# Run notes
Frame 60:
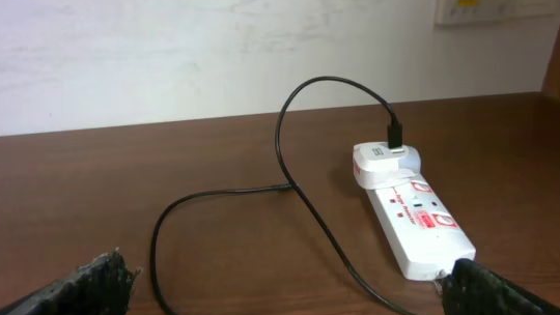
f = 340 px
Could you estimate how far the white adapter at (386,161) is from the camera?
14.0 inches.
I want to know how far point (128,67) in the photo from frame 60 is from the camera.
22.3 inches.
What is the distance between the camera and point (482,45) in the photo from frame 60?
23.1 inches.
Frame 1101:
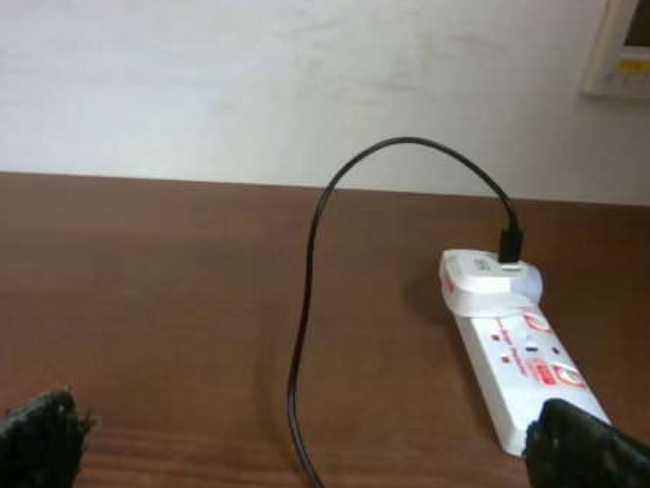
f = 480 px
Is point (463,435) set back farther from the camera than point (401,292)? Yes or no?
No.
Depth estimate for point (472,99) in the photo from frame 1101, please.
22.6 inches.
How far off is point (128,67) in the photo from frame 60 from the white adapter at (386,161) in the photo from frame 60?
17.8 inches.
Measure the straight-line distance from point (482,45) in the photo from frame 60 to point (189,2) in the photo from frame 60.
20.2 inches.
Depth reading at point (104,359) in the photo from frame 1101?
13.2 inches.
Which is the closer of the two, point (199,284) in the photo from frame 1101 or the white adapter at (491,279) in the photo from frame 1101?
The white adapter at (491,279) in the photo from frame 1101.
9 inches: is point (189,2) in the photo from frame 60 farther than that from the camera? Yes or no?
Yes.
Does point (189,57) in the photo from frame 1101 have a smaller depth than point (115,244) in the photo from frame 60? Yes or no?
No.
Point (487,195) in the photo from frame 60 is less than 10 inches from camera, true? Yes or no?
No.
